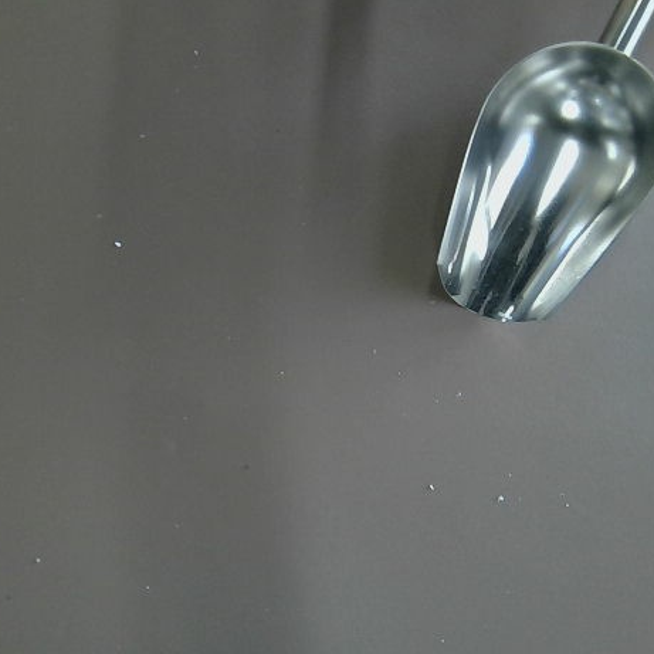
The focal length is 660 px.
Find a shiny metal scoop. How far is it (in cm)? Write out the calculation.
Position in the image: (569, 142)
Opposite edges: (494, 90), (646, 194)
Span in pixels = √((646 − 494)² + (194 − 90)²) = 184 px
Real span ≈ 9.4 cm
Depth = focal length × real span / span in pixels = 660 × 9.4 / 184 = 33.7 cm
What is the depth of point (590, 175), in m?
0.344
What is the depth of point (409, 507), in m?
0.373
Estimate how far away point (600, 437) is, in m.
0.372
